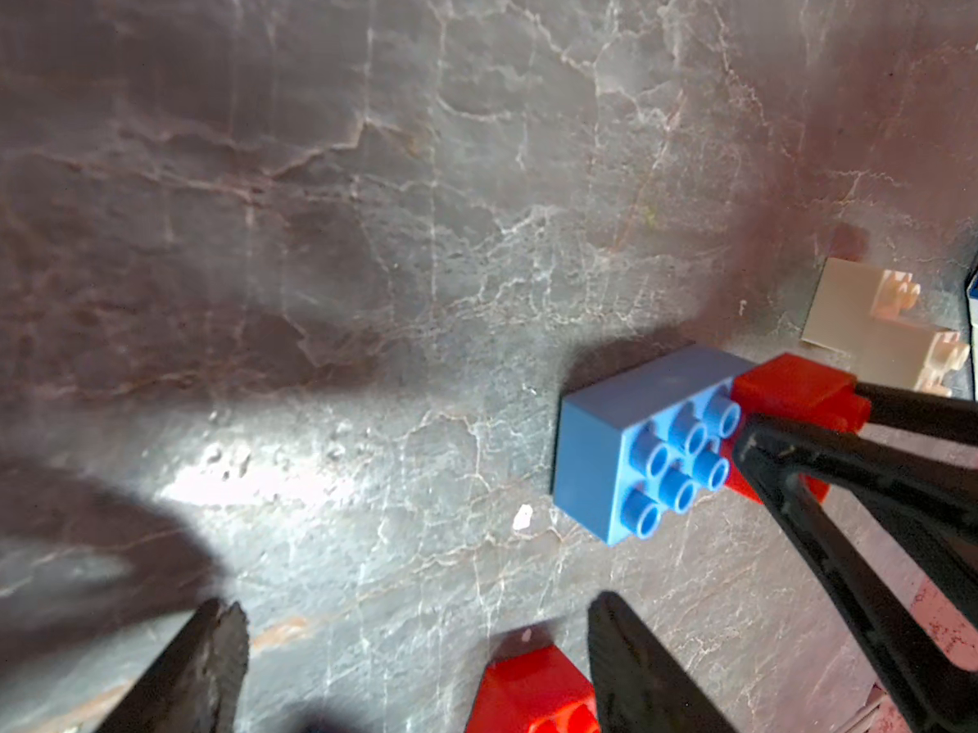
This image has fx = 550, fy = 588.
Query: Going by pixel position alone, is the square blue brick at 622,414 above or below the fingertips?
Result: Above.
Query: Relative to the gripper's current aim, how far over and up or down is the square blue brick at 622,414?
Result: Right 52 mm, up 5 mm.
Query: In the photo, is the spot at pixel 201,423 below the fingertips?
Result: No.
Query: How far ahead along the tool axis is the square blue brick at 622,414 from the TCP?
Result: 49 mm.
